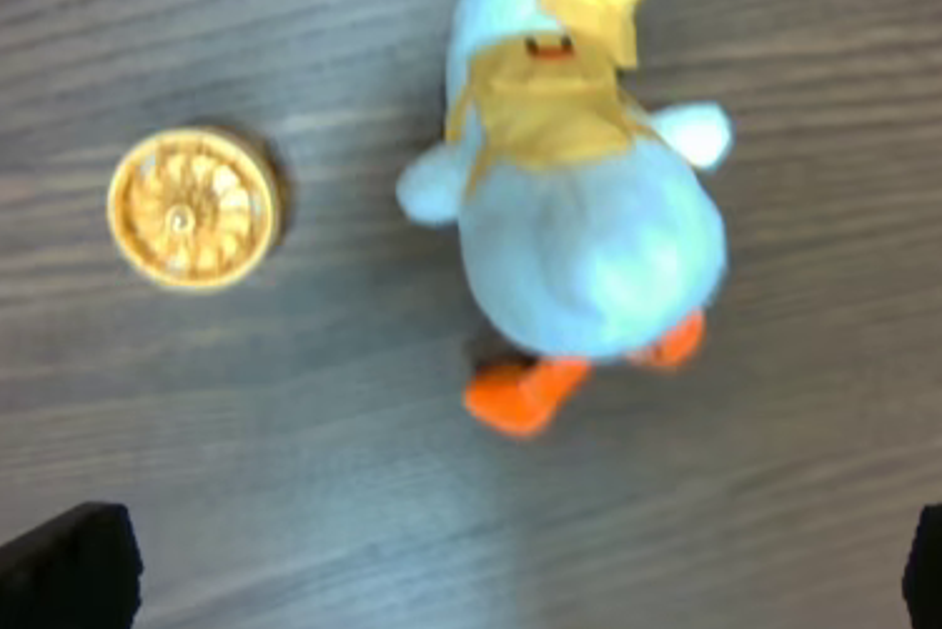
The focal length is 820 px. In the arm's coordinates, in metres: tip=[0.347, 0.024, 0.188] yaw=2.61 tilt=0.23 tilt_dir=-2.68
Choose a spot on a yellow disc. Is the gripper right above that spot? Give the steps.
Yellow disc: pixel (196, 201)
Where the gripper would land: (440, 223)
Error right in the image ≈ -0.076 m
Error up in the image ≈ 0.012 m
Image right, in the arm's axes = (cos(yaw), sin(yaw)) = (cos(2.61), sin(2.61)) = (-0.862, 0.507)
Image up, in the arm's axes = (-sin(yaw), cos(yaw)) = (-0.507, -0.862)
Move = error right * image right + error up * image up = -0.076 * (-0.862, 0.507) + 0.012 * (-0.507, -0.862) = (0.059, -0.049) m
Target = tip + move = (0.347, 0.024) + (0.059, -0.049) = (0.406, -0.025) m
Length of the move = sqrt(0.059^2 + (-0.049)^2) = 0.077 m
Lined up (within 0.02 m)? 0.077 >= 0.02, so no
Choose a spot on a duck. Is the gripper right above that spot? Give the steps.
Duck: pixel (557, 176)
Where the gripper would land: (440, 223)
Error right in the image ≈ 0.029 m
Error up in the image ≈ 0.025 m
Image right, in the arm's axes = (cos(yaw), sin(yaw)) = (cos(2.61), sin(2.61)) = (-0.862, 0.507)
Image up, in the arm's axes = (-sin(yaw), cos(yaw)) = (-0.507, -0.862)
Move = error right * image right + error up * image up = 0.029 * (-0.862, 0.507) + 0.025 * (-0.507, -0.862) = (-0.038, -0.007) m
Target = tip + move = (0.347, 0.024) + (-0.038, -0.007) = (0.309, 0.017) m
Length of the move = sqrt((-0.038)^2 + (-0.007)^2) = 0.039 m
Lined up (within 0.02 m)? 0.039 >= 0.02, so no
